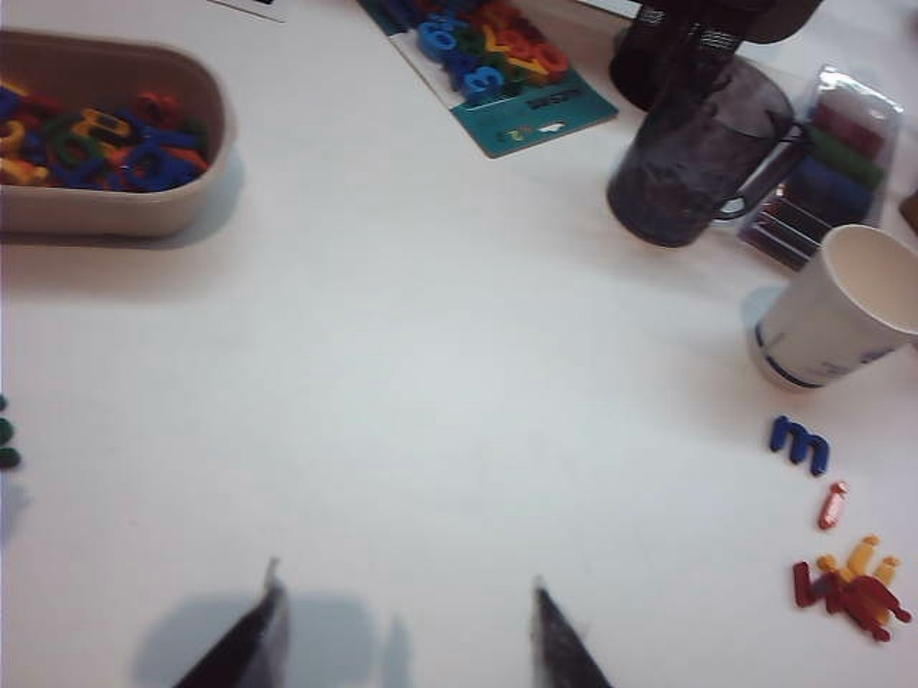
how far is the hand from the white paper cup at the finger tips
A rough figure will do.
0.32 m.

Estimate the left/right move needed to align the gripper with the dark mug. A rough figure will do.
0.14 m to the right.

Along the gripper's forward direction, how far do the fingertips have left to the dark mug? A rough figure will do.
0.32 m.

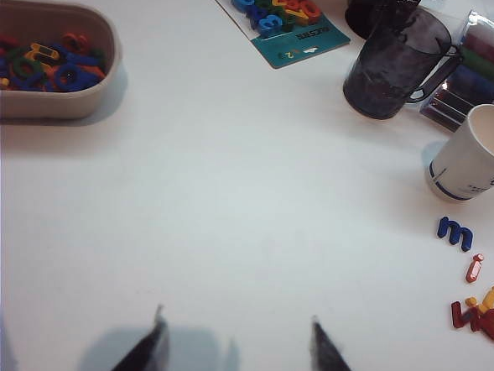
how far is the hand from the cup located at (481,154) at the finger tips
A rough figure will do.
0.31 m.

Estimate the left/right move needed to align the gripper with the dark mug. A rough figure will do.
0.14 m to the right.

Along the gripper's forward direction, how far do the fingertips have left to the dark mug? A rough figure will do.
0.31 m.

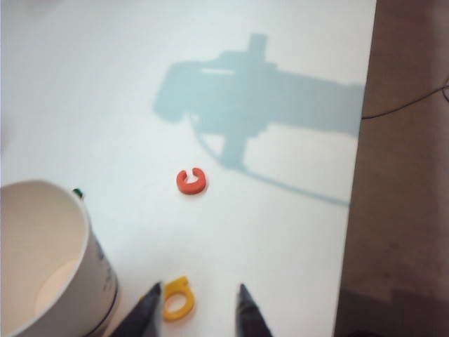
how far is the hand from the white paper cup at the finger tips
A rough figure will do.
0.16 m.

